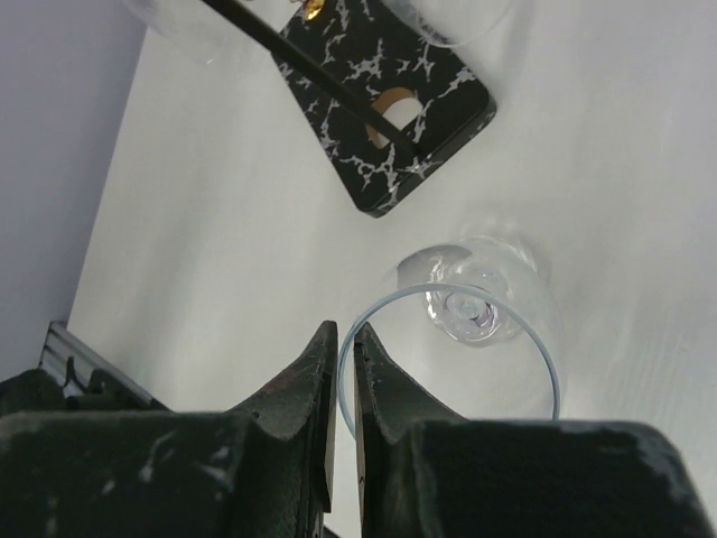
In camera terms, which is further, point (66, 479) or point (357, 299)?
point (357, 299)

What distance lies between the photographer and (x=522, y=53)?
33.2cm

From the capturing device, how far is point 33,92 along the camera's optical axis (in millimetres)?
676

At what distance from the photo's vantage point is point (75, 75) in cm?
71.3

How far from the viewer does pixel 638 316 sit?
0.856 ft

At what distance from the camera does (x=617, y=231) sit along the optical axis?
27.5 cm

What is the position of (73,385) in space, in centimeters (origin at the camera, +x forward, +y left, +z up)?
(65.6, 43.1, -17.0)

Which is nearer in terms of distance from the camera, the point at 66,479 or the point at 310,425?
the point at 66,479

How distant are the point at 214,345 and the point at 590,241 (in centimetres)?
38.8

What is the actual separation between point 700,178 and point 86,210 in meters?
0.854

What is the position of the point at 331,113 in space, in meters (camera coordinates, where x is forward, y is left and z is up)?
(0.417, 0.026, 0.151)

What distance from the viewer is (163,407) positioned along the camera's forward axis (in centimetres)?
52.9

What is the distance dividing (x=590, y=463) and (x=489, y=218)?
31.0cm

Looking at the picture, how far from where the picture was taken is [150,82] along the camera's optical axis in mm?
694

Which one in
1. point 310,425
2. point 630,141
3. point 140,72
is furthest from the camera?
point 140,72

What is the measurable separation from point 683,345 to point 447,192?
0.187 m

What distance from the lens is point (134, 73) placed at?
0.739 metres

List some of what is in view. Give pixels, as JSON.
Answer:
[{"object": "wine glass", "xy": [476, 302]}]
